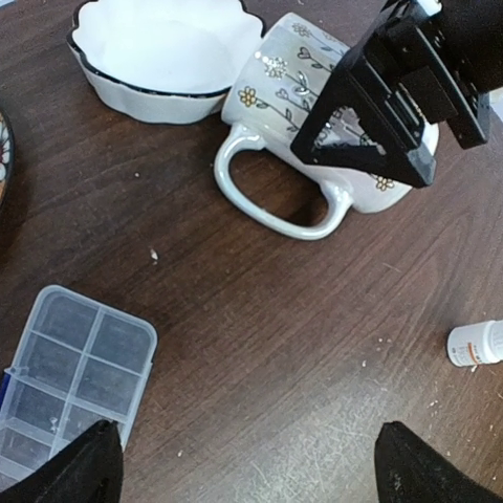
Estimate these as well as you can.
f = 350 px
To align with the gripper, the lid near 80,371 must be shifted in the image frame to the right.
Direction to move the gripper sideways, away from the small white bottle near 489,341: left.
